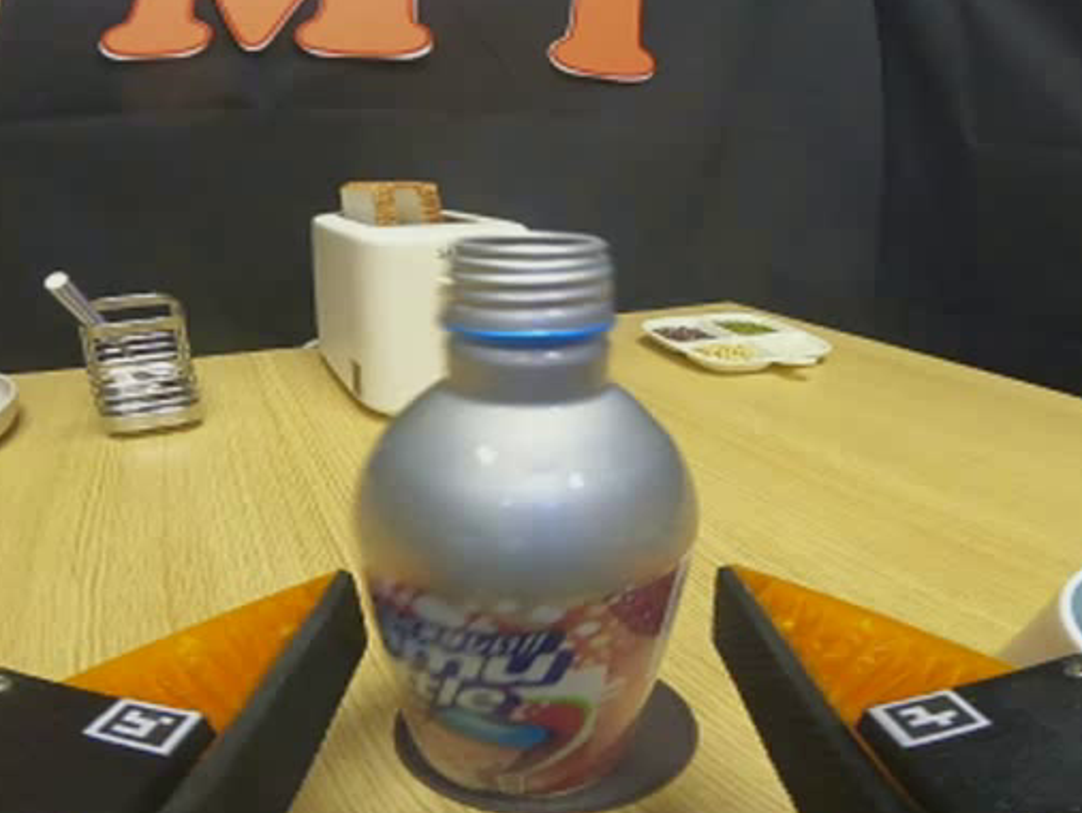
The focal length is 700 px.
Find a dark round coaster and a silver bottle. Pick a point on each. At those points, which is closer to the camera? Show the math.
Dark round coaster: at (659, 764), depth: about 16.3 cm
Silver bottle: at (527, 529), depth: about 11.3 cm
Depths: 11.3 < 16.3
Closer to the camera: silver bottle
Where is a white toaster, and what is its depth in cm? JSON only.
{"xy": [394, 304], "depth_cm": 41.2}
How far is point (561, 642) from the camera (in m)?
0.12
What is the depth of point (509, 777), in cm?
14.1
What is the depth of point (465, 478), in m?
0.12
